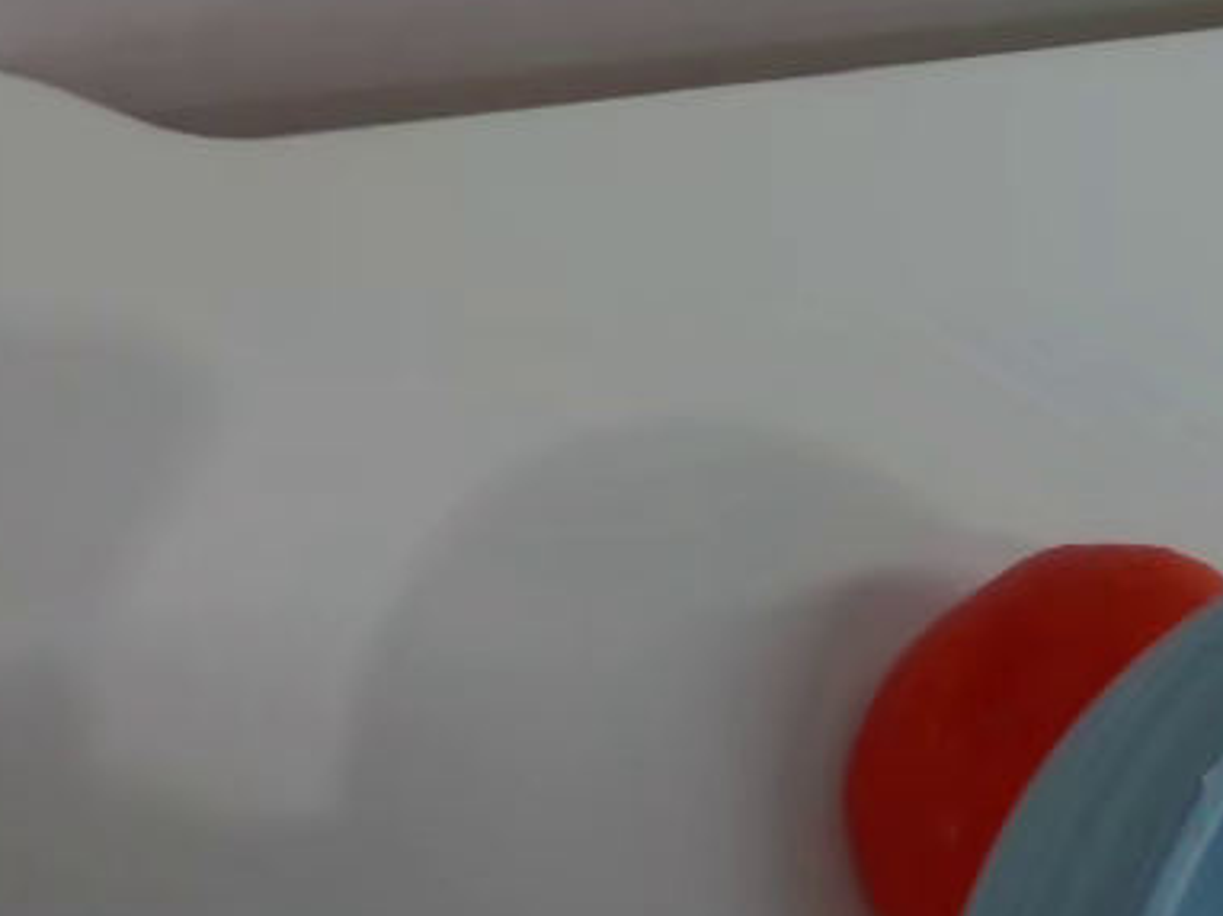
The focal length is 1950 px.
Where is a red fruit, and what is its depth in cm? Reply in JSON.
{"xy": [994, 683], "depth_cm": 32.7}
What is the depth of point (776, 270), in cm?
40.3
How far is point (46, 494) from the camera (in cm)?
33.7
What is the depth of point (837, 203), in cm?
41.7
